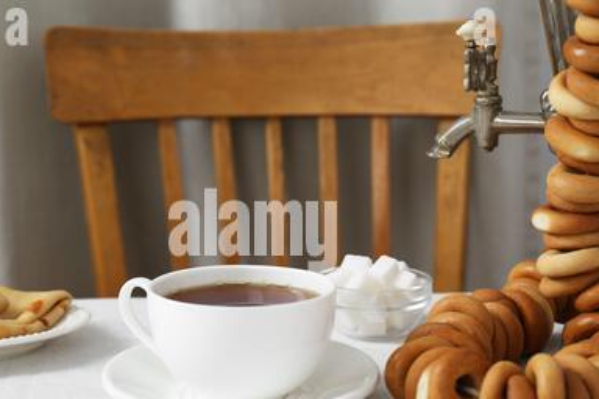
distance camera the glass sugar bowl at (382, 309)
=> 38.4 in
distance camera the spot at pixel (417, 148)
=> 59.9 in
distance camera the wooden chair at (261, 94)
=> 56.1 in
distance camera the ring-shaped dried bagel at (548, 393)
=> 29.9 in
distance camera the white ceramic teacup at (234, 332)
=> 31.4 in
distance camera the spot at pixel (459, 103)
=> 55.3 in
